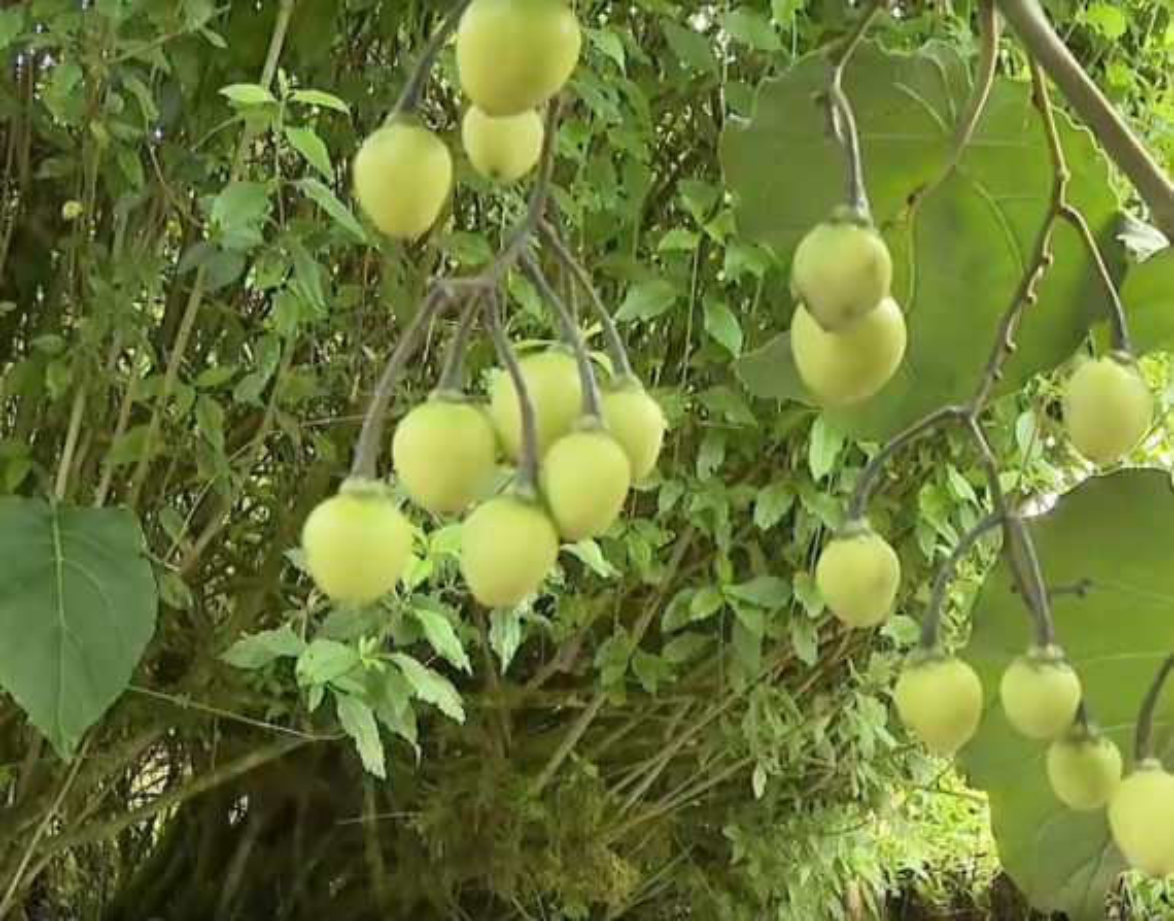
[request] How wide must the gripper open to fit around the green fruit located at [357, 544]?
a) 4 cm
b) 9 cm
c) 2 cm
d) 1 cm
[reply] a
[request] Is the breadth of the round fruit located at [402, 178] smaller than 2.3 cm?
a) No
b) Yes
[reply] a
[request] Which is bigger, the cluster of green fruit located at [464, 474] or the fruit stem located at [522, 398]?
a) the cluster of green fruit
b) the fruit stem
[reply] a
